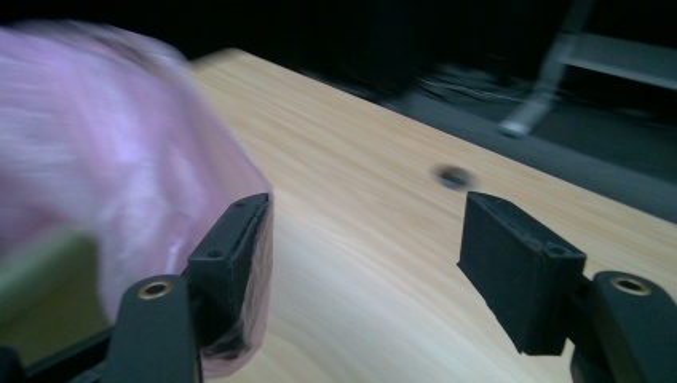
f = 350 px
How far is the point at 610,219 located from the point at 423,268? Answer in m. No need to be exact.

0.23m

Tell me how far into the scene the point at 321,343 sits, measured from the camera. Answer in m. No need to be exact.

0.29m

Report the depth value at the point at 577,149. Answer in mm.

1574mm

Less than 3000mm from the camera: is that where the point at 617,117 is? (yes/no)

yes

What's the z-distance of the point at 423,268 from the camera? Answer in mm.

341mm

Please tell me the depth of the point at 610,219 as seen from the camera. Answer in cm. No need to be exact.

39cm

